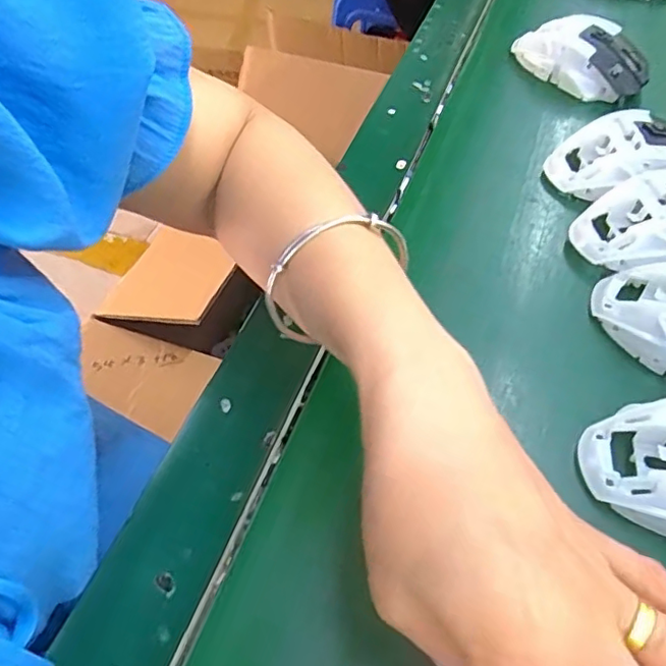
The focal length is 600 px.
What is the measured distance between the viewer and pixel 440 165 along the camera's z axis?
0.45m

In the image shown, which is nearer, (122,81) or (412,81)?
(122,81)

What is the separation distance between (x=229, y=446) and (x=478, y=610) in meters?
0.17

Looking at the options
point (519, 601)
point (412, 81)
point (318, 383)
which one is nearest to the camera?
point (519, 601)

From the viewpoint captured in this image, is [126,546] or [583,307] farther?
[583,307]

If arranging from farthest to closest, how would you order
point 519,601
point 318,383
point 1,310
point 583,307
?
point 583,307, point 318,383, point 1,310, point 519,601

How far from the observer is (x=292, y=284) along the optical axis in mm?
256

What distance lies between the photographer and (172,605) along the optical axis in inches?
10.47

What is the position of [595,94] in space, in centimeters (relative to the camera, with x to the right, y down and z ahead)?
(21.1, -19.3, 46.3)

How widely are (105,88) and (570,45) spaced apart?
0.40 metres

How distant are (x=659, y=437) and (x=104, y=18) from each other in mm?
288

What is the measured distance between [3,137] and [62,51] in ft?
0.13

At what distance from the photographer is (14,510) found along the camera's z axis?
0.699 ft

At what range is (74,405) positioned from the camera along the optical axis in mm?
240

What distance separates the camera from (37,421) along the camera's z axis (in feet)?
0.73

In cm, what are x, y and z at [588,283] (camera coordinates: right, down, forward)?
(15.8, -3.1, 36.3)

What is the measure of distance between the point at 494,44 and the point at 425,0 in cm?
85.0

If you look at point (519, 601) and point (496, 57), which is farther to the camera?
point (496, 57)

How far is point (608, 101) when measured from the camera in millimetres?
462

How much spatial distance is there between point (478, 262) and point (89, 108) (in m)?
0.25

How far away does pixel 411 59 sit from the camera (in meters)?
0.51

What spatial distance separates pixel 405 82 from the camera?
1.598ft

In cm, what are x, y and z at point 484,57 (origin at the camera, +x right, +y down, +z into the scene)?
(13.5, -24.5, 51.2)
